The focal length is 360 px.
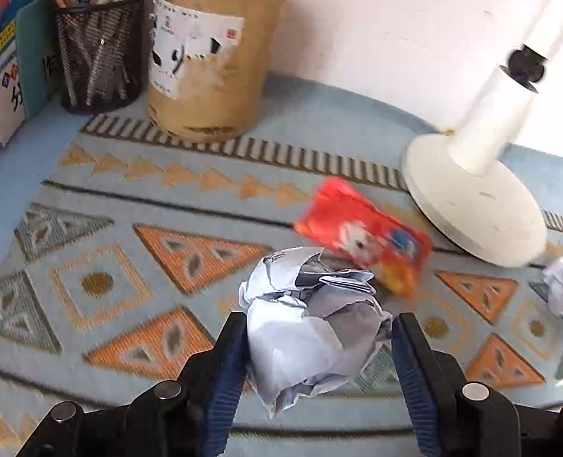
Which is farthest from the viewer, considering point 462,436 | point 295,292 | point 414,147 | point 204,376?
point 414,147

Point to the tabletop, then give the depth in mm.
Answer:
(28, 165), 215 mm

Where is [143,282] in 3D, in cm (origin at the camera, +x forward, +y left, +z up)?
(18.4, 7.5, -2.9)

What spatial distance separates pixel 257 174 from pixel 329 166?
61 millimetres

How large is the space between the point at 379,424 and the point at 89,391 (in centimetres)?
14.1

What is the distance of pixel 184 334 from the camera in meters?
0.17

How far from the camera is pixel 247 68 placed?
23.3 centimetres

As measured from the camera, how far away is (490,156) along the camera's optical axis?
0.939 feet

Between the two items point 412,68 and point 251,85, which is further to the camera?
point 412,68

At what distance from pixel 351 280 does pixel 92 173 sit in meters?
0.20

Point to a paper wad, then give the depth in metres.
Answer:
(312, 330), 0.094 metres

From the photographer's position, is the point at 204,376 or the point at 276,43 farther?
the point at 276,43

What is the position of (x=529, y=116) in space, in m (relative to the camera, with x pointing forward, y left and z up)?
(0.327, -0.277, 0.129)

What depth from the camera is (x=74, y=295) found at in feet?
0.55

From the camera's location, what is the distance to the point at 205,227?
217mm

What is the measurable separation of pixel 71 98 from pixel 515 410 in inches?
13.22

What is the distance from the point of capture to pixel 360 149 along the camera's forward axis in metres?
0.31

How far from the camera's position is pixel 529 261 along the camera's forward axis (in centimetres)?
25.1

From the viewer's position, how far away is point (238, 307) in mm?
187
